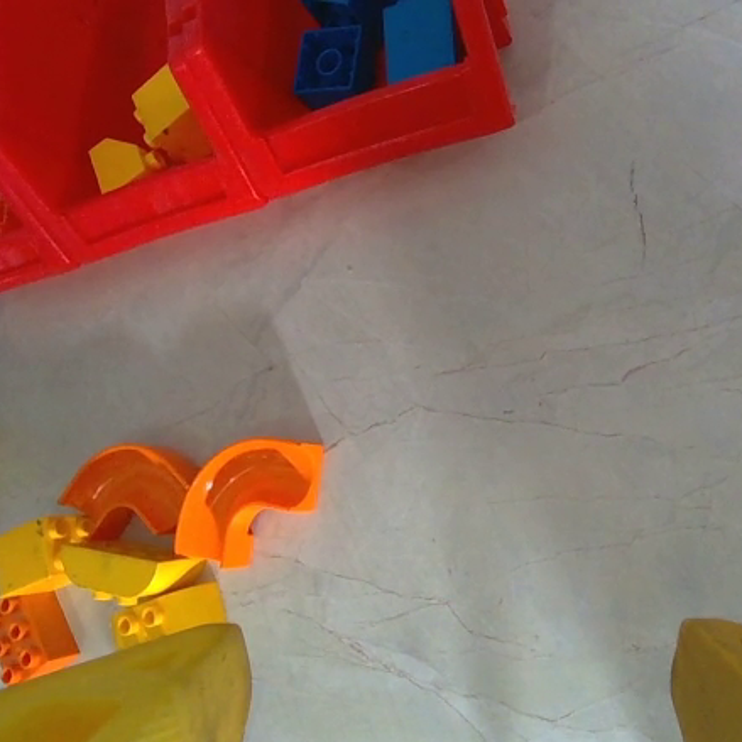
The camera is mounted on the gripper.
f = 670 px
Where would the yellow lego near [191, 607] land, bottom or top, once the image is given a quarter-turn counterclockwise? bottom
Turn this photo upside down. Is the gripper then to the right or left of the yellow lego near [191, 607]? left
